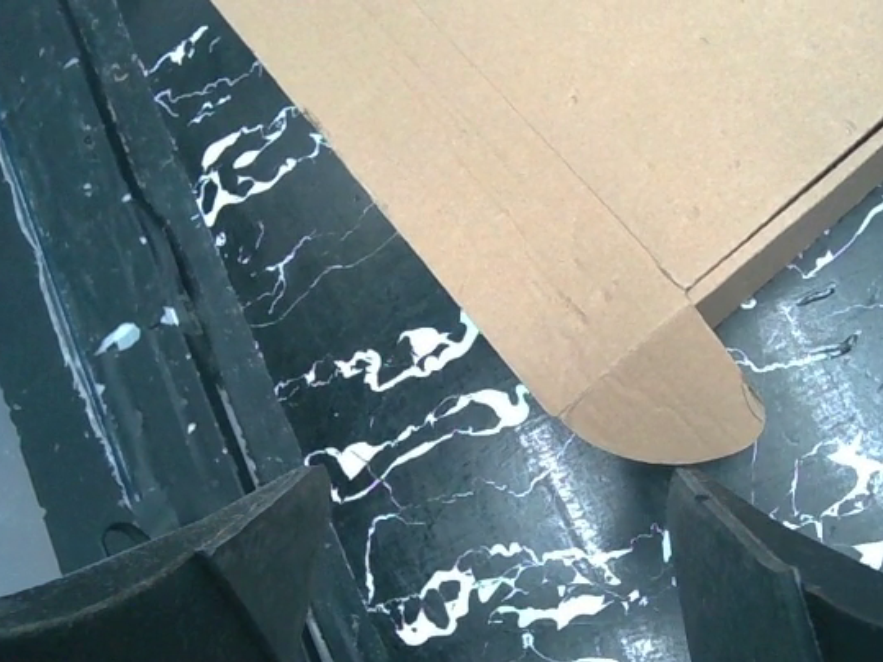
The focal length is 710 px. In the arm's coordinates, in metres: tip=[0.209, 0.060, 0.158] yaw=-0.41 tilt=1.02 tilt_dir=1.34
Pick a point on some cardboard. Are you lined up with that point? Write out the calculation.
Cardboard: at (608, 151)
Spot straight below the gripper: (609, 484)
Gap right in the picture ≈ 0.013 m
Gap up in the picture ≈ 0.110 m
Picture right, in the arm's axes = (cos(yaw), sin(yaw)) = (cos(-0.41), sin(-0.41)) = (0.917, -0.399)
Picture up, in the arm's axes = (-sin(yaw), cos(yaw)) = (0.399, 0.917)
Move = gap right × picture right + gap up × picture up = 0.013 × (0.917, -0.399) + 0.110 × (0.399, 0.917) = (0.056, 0.096) m
Goal = tip + move = (0.209, 0.060) + (0.056, 0.096) = (0.265, 0.156) m
Length of the move = √(0.056² + 0.096²) = 0.111 m
Lined up (within 0.02 m)? 0.111 ≥ 0.02, so no
